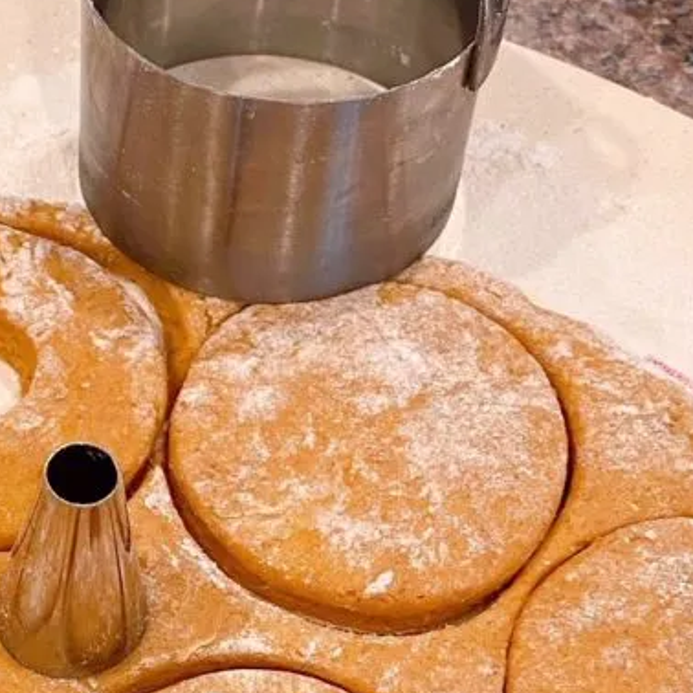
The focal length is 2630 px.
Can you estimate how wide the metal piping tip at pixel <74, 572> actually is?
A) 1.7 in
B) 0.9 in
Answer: B)
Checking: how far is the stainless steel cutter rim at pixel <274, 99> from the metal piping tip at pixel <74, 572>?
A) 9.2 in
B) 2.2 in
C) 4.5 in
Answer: C)
